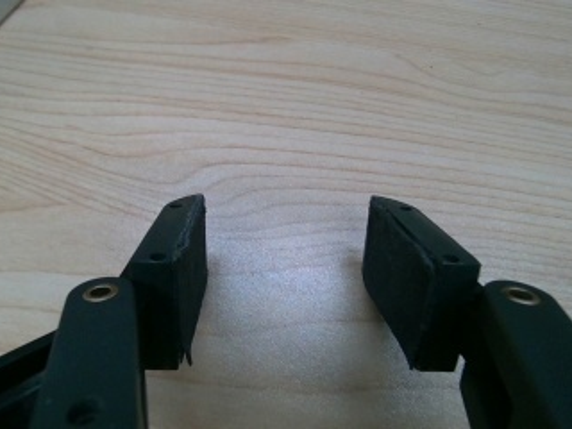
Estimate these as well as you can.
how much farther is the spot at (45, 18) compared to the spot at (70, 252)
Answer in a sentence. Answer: The range offset of the spot at (45, 18) beyond the spot at (70, 252) is 5.2 cm.
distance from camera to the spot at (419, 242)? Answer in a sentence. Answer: From where the picture was taken, the spot at (419, 242) is about 7.6 cm away.
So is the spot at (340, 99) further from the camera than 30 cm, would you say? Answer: Nope.
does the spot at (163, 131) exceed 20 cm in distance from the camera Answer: Nope.
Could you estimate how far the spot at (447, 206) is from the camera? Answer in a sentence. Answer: The spot at (447, 206) has a depth from the camera of 12.6 cm.
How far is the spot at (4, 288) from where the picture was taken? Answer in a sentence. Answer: From the viewpoint of this photo, the spot at (4, 288) is 10.4 cm away.
